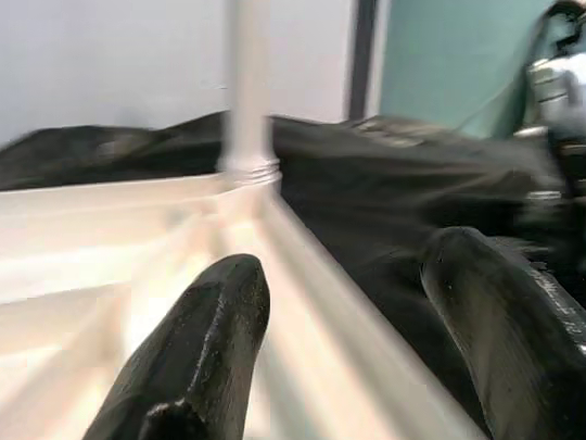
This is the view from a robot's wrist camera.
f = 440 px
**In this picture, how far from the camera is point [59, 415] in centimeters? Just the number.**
18.1

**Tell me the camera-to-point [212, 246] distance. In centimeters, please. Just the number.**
32.1

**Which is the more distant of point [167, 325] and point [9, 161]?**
point [9, 161]

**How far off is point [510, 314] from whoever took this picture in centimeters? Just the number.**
7.0

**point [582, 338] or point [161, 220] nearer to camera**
point [582, 338]

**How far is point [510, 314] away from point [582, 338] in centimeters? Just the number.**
1.1

